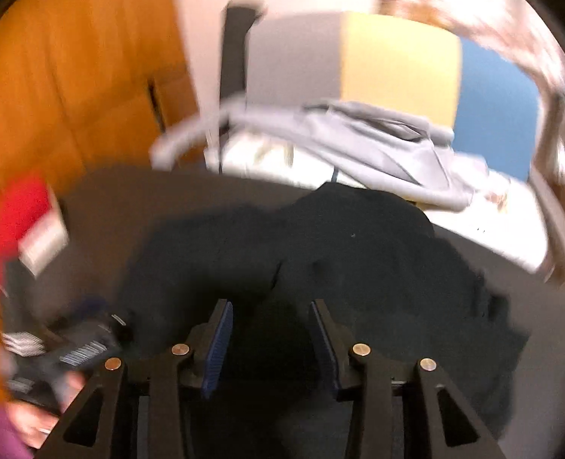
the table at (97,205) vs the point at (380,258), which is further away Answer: the table at (97,205)
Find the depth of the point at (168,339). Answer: 18.2 centimeters
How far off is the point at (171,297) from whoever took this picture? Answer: 21.1 centimeters
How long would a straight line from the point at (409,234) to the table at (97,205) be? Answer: 56.7 centimeters
